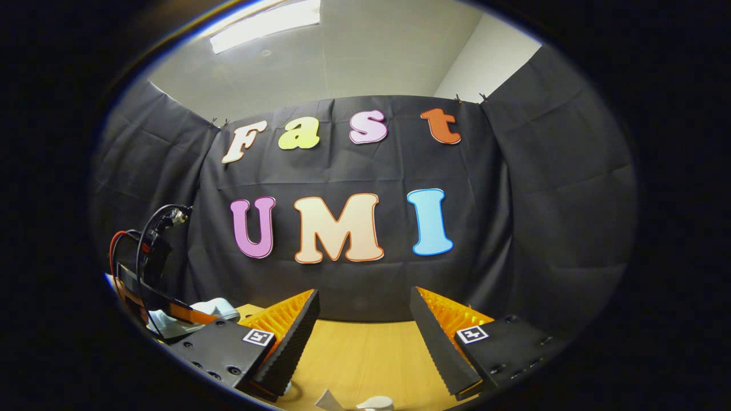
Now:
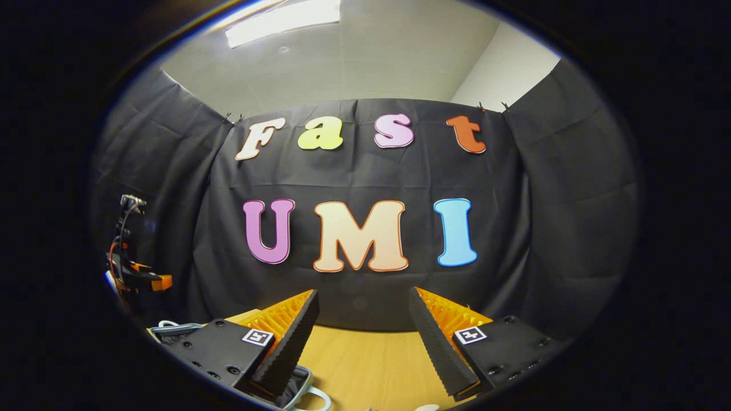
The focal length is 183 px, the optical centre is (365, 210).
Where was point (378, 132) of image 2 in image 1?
[353, 129]
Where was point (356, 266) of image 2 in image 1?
[334, 257]
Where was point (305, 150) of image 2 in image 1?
[285, 151]
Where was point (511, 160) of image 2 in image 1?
[488, 150]
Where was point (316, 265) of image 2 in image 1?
[297, 257]
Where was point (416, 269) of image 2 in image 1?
[391, 258]
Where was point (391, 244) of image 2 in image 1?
[366, 235]
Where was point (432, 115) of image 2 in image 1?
[406, 110]
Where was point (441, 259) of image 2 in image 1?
[416, 248]
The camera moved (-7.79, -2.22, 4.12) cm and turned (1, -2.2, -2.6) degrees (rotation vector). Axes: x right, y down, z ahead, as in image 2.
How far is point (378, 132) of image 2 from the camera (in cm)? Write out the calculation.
Same point in image 1: (353, 129)
Lens distortion: too large to triangulate
Estimated depth ≈ 87.2 cm
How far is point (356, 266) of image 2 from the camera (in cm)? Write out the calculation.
Same point in image 1: (334, 257)
Lens distortion: too large to triangulate
Estimated depth ≈ 71.5 cm
